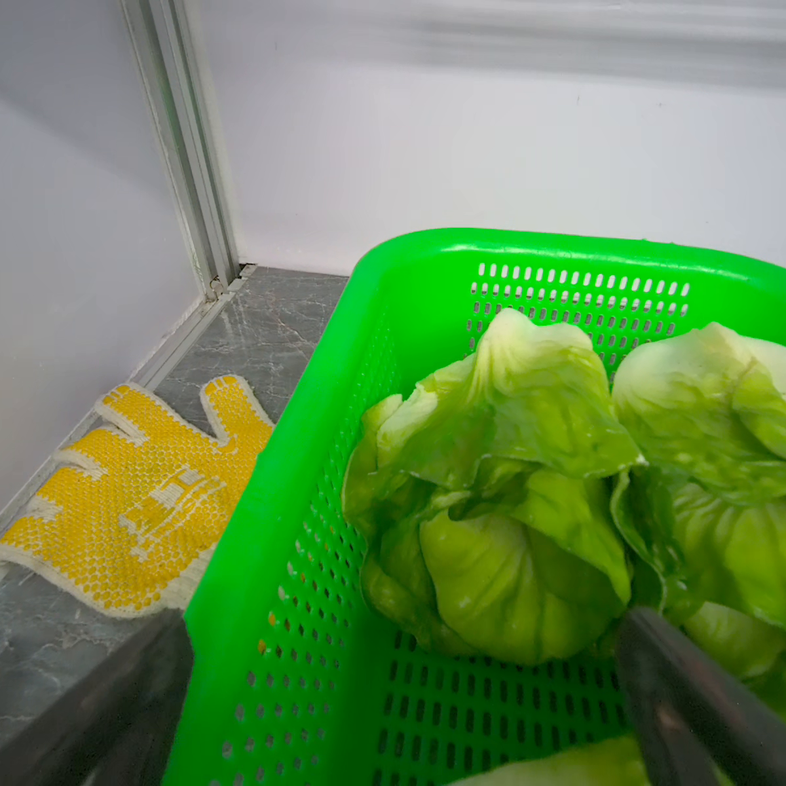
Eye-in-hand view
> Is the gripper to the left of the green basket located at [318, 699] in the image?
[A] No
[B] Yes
A
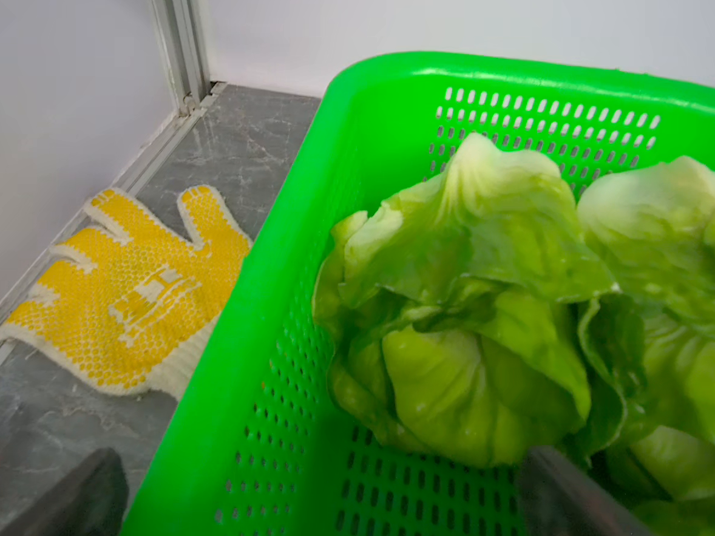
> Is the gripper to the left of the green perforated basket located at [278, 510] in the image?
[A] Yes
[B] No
B
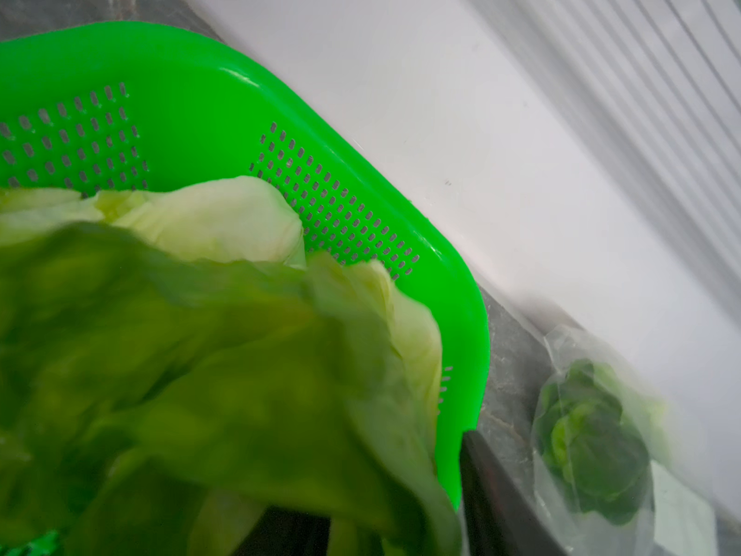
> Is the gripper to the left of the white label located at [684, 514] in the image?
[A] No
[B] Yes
B
